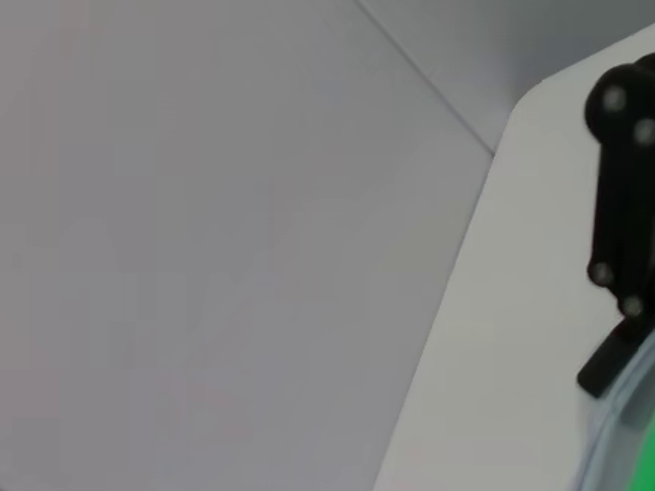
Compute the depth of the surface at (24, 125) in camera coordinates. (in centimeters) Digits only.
44.7
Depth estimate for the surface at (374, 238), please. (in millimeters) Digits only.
604
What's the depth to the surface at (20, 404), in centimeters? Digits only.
41.3
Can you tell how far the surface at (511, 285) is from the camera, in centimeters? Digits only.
57.8
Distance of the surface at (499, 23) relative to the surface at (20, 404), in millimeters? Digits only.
512
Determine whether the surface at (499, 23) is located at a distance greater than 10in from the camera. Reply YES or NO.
YES
